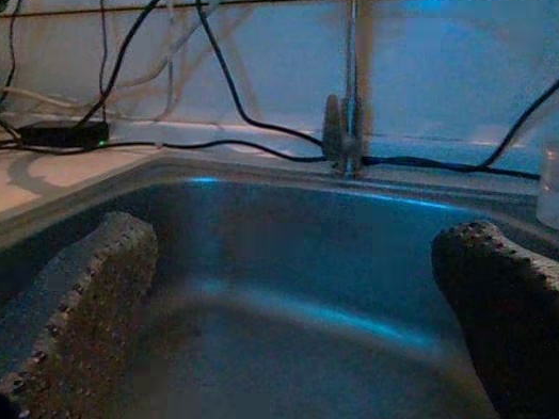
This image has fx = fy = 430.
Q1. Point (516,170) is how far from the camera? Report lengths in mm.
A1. 469

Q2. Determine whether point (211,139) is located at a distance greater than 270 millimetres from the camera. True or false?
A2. true

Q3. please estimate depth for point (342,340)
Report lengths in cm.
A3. 48.4

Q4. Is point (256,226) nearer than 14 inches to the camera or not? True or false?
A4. false

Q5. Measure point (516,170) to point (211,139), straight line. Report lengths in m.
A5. 0.386

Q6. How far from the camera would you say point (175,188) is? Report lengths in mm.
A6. 510

